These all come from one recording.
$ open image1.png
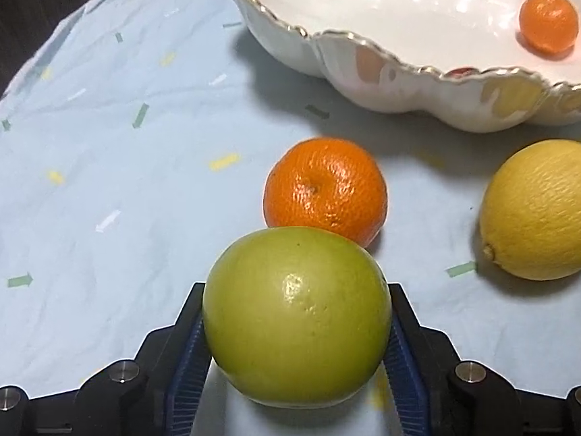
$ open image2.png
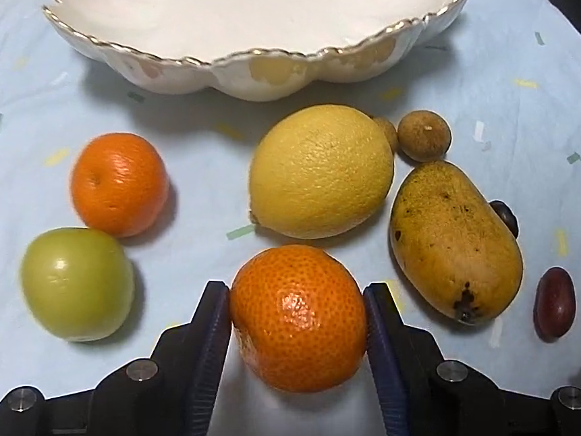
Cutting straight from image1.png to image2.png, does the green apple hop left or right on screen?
Left.
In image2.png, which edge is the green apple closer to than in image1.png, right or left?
Left.
